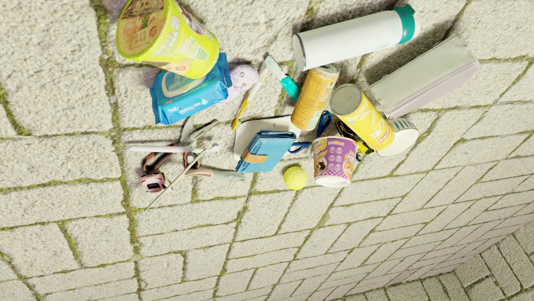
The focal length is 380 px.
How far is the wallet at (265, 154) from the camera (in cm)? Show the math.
Endpoints: (236, 170), (295, 134)
True size: about 15.8 cm
Size in the image = sqrt((295 - 236)^2 + (170 - 134)^2) = 69 px
Depth = focal length * true size / size in the image = 380 * 15.8 / 69 = 87.0 cm
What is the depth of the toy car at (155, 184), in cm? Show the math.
Endpoints: (141, 183), (170, 183)
True size: about 6.9 cm
Size in the image = 170 - 141 = 29 px
Depth = focal length * true size / size in the image = 380 * 6.9 / 29 = 90.4 cm
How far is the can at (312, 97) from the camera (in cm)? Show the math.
Endpoints: (329, 63), (302, 130)
True size: about 14.7 cm
Size in the image = sqrt((329 - 302)^2 + (130 - 63)^2) = 72 px
Depth = focal length * true size / size in the image = 380 * 14.7 / 72 = 77.6 cm
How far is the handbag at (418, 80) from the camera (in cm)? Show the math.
Endpoints: (379, 106), (470, 50)
True size: about 22.8 cm
Size in the image = sqrt((470 - 379)^2 + (106 - 50)^2) = 107 px
Depth = focal length * true size / size in the image = 380 * 22.8 / 107 = 81.0 cm
